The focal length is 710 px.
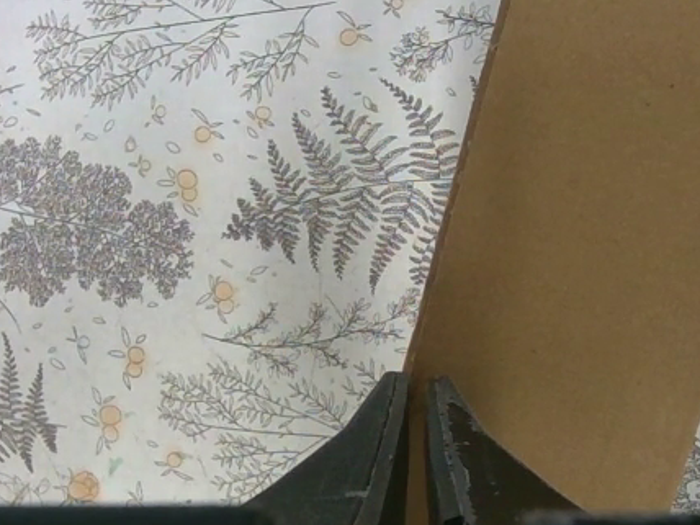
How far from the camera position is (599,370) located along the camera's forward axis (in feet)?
0.466

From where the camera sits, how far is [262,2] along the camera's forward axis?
1.185 feet

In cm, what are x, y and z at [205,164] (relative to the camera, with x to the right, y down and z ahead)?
(-7.2, -4.9, 37.0)

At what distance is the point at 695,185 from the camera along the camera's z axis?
13.7 cm

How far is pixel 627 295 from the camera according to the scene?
0.140m

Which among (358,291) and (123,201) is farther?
(123,201)

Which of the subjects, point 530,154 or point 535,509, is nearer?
point 535,509

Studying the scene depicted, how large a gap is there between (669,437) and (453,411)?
0.184 feet

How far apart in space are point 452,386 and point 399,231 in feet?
0.698

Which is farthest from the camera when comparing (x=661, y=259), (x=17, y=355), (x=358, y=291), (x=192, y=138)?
(x=17, y=355)

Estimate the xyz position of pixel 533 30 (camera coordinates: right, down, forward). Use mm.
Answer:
(37, -47, 143)

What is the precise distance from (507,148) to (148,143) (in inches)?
10.79

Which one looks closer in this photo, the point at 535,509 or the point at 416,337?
the point at 535,509

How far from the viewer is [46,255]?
0.397 metres

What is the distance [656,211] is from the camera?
0.139 meters

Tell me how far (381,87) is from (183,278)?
0.140m

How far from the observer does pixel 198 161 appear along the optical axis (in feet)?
1.219

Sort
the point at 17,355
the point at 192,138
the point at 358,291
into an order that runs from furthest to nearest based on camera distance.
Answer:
the point at 17,355, the point at 192,138, the point at 358,291

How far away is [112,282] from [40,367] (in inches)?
2.56

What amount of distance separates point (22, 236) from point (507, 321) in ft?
1.087

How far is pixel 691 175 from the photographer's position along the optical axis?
13.8 centimetres

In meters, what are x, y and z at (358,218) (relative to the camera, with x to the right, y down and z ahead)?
(0.005, -0.021, 0.347)

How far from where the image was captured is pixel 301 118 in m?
0.356
